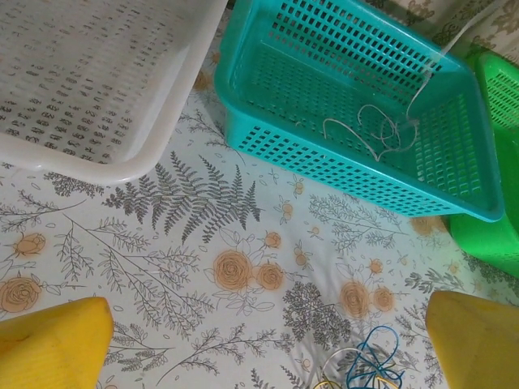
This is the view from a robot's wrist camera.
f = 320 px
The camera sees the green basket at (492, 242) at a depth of 393 mm.
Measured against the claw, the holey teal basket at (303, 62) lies right.
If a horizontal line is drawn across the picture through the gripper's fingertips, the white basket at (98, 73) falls above it.
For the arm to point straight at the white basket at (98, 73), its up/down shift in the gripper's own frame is 43 mm up.
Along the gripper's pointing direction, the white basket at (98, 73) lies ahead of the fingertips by 290 mm.
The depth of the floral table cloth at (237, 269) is 318 mm.
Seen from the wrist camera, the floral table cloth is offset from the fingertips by 28 mm left.
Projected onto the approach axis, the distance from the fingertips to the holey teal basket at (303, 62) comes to 440 mm.
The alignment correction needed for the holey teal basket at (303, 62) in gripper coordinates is 58 mm right and 44 mm up.
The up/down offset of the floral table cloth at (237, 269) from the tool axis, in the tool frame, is 134 mm down.
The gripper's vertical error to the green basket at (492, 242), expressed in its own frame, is 154 mm down.
